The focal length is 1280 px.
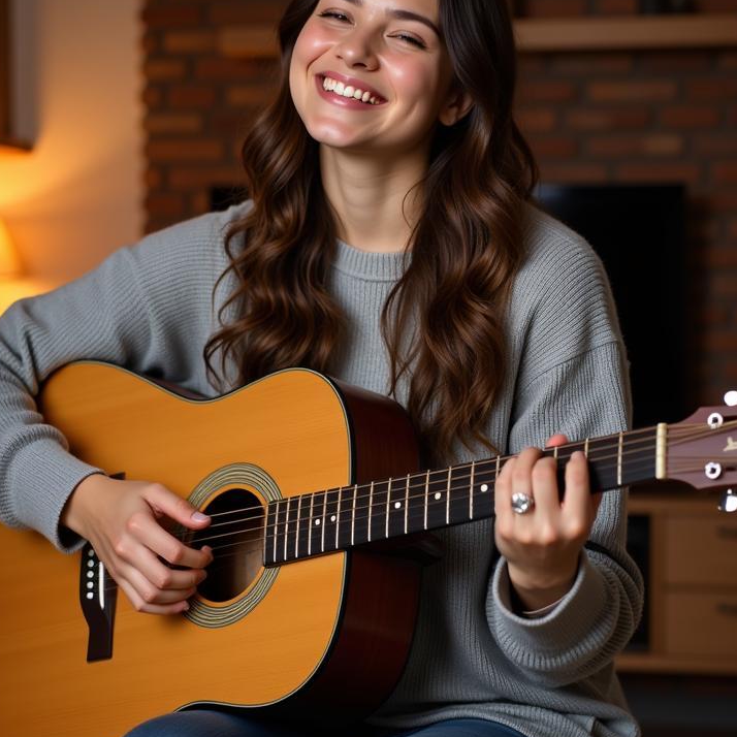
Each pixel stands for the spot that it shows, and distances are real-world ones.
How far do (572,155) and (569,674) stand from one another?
102 inches

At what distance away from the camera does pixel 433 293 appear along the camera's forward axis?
1.44 m

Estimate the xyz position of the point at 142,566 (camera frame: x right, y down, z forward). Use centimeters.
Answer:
(-23, 20, 133)

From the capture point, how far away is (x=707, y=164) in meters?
3.57

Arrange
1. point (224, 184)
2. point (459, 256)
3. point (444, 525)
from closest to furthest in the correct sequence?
point (444, 525)
point (459, 256)
point (224, 184)

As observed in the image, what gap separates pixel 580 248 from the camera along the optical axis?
143 cm

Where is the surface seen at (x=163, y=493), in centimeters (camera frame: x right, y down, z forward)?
(-22, 14, 138)

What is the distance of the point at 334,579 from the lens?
1.21 metres

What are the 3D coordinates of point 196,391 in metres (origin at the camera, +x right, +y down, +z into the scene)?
(-0.22, 0.03, 1.61)

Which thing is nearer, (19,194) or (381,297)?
(381,297)

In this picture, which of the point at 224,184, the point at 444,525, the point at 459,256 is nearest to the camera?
the point at 444,525

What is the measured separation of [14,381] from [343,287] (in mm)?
447

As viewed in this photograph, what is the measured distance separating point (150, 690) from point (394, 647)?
0.28 m

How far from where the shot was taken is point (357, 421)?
1.27 m

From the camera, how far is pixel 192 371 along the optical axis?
1679mm

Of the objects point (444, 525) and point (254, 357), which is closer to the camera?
point (444, 525)

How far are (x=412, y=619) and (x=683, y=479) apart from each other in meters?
0.34

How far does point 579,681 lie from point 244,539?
0.38m

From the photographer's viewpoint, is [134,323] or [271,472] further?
[134,323]

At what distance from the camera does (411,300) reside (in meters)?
1.45

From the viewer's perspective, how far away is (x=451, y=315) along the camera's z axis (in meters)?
1.40

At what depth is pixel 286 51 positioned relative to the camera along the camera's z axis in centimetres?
164

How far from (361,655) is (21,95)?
3249 mm
